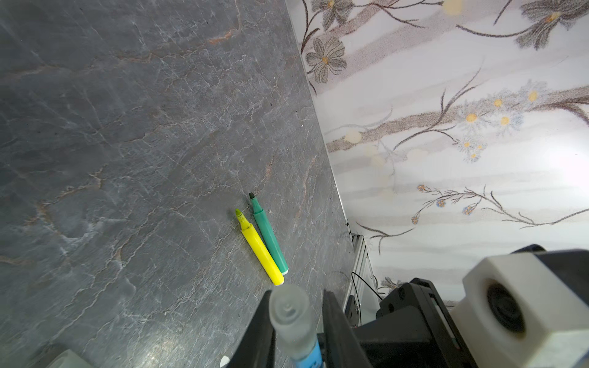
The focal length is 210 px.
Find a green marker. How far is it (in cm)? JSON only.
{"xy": [260, 216], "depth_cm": 26.6}
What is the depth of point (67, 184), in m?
0.132
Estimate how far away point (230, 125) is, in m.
0.259
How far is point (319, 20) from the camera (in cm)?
50.7
